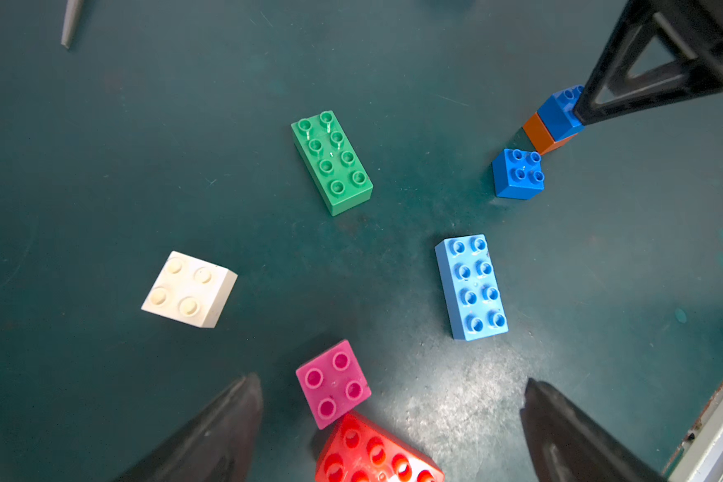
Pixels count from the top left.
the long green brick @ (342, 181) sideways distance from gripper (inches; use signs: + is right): -1.3
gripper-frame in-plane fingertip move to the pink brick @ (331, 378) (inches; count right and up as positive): -1.3, -1.7
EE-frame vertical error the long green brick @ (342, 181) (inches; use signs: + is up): 1.5
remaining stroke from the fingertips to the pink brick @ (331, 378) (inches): 1.7
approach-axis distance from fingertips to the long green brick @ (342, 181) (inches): 4.7
